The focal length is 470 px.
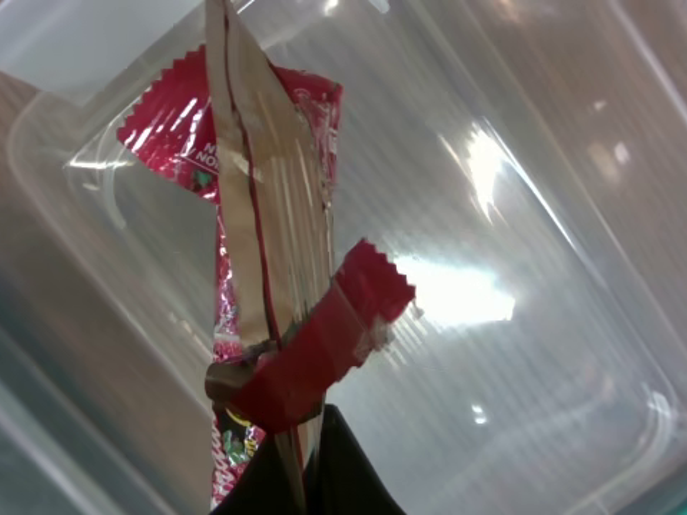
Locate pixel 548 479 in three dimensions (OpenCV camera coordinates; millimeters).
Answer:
(102, 111, 237)

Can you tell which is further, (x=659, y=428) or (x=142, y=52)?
(x=659, y=428)

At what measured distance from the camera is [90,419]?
21.3cm

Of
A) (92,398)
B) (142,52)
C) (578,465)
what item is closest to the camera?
(142,52)

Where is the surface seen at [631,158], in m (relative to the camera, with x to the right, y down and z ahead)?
(0.130, -0.045, 0.219)

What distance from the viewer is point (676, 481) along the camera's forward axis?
24.0 centimetres

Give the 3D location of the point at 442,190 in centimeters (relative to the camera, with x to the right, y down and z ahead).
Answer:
(4.4, -3.0, 21.2)

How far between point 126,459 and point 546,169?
240 millimetres

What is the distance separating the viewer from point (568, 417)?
233 millimetres

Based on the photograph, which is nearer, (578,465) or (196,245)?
(196,245)

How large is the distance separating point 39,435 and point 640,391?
29.2 centimetres

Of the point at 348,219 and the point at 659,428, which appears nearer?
the point at 348,219

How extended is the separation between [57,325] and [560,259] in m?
0.23

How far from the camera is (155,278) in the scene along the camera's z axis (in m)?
0.21

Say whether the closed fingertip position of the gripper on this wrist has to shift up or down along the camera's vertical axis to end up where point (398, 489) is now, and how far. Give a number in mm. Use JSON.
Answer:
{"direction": "down", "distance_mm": 81}

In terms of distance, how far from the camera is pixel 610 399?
234 millimetres

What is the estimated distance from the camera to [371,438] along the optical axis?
22.6 centimetres

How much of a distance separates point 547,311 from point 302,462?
0.18m

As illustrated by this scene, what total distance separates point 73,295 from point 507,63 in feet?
0.72

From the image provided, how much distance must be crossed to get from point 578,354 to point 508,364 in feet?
0.11

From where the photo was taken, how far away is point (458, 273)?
21.8 centimetres

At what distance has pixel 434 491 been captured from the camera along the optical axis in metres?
0.23

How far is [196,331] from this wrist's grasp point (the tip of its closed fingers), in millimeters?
131

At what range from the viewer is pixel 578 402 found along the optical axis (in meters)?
0.23

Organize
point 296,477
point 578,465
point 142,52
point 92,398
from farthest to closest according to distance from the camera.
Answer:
point 578,465
point 92,398
point 142,52
point 296,477

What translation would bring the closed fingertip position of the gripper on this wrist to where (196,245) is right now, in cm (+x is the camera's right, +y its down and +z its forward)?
(-5.9, -3.9, 11.0)

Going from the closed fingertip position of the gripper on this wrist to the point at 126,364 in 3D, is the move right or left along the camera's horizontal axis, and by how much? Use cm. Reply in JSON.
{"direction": "left", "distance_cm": 9.4}
